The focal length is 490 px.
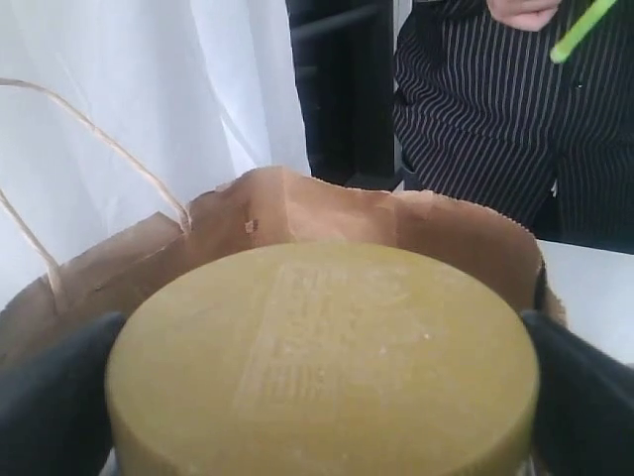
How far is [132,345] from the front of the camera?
94 mm

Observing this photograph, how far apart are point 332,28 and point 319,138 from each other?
561 mm

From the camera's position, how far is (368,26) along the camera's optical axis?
2.497m

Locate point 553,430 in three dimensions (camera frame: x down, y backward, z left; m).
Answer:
(0.044, -0.100, -0.048)

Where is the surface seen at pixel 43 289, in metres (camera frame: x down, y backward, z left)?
(0.027, -0.184, 0.102)

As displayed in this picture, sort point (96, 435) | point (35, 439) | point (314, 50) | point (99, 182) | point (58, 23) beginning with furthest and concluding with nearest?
point (314, 50) > point (99, 182) > point (58, 23) > point (96, 435) > point (35, 439)

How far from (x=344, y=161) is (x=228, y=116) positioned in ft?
6.731

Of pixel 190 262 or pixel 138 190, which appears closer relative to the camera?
pixel 190 262

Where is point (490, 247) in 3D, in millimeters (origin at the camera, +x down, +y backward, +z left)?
(14, -222, -79)

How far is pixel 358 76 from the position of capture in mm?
2587

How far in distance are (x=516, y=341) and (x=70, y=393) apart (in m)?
0.084

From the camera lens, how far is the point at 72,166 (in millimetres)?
542

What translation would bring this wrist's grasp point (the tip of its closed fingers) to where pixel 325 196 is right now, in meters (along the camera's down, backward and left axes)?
(-0.042, -0.132, -0.003)

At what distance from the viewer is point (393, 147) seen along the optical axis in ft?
9.615

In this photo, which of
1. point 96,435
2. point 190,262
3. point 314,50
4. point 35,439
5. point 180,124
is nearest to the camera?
point 35,439

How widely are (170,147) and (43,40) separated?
204 millimetres

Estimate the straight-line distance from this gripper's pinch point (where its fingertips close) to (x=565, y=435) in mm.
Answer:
54

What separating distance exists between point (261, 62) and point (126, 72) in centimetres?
26.4

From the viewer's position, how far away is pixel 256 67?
78.2 centimetres

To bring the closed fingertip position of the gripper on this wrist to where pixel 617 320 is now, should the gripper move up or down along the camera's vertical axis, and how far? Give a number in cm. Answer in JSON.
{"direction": "down", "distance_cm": 7.4}

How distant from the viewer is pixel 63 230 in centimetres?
54.9

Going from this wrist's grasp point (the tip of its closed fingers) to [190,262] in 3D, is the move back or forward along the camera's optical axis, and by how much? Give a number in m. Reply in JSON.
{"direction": "forward", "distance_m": 0.120}

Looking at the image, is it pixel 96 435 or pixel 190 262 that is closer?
pixel 96 435

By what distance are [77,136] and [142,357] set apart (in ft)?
1.693

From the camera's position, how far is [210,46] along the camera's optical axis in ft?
2.243

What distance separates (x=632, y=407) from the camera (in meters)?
0.077

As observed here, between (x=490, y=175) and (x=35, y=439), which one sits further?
(x=490, y=175)
